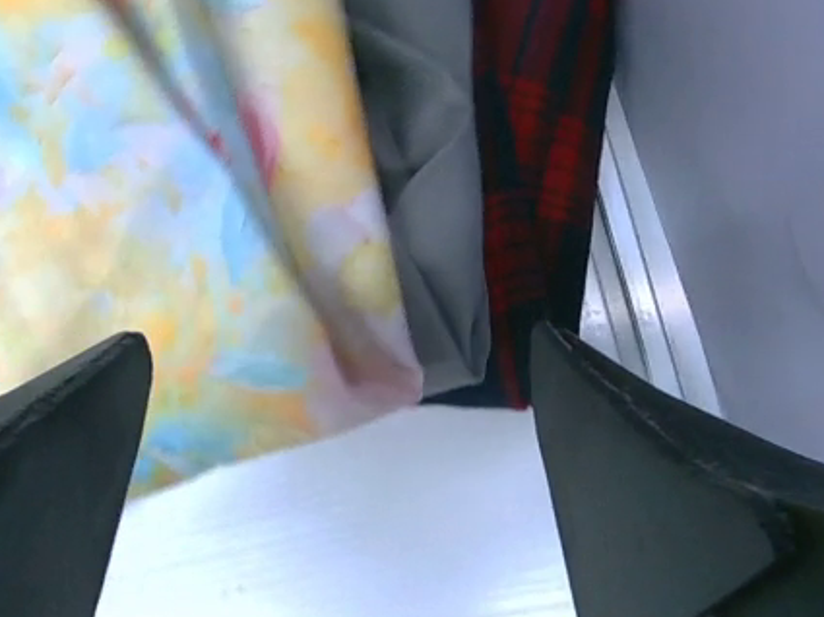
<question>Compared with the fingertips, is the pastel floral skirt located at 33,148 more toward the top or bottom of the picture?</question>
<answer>Top.</answer>
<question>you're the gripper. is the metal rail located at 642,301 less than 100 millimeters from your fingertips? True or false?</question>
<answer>False.</answer>
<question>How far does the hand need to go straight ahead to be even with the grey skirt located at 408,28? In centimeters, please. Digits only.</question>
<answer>12.4</answer>
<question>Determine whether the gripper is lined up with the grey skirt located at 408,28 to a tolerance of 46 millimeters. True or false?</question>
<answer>True.</answer>
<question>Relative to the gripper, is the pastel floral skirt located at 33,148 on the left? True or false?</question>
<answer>True.</answer>
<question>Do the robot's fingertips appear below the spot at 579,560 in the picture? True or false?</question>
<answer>False.</answer>
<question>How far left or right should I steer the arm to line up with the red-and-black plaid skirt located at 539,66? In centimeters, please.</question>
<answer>right by 6.6</answer>
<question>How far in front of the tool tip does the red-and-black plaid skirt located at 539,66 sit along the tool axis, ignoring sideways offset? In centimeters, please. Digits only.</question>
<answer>13.5</answer>
